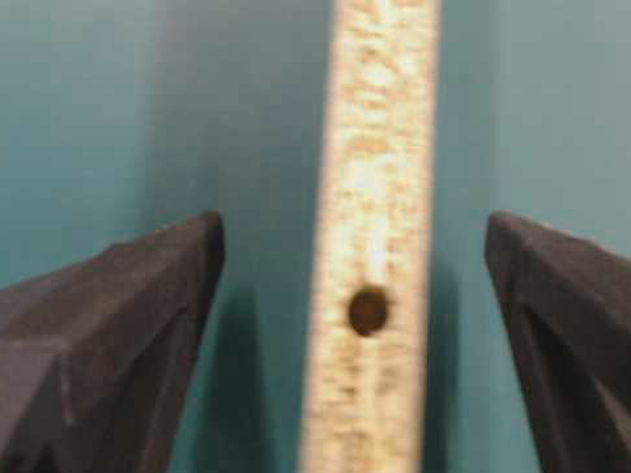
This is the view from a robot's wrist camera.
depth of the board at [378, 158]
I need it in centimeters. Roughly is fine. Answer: Roughly 13 centimeters.
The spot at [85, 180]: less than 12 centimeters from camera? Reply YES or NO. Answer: NO.
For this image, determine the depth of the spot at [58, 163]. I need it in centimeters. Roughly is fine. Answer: Roughly 18 centimeters.
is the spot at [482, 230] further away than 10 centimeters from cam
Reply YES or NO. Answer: YES.
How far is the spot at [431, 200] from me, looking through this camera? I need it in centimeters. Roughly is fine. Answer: Roughly 18 centimeters.
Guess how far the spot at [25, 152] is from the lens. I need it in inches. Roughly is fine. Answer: Roughly 7 inches.
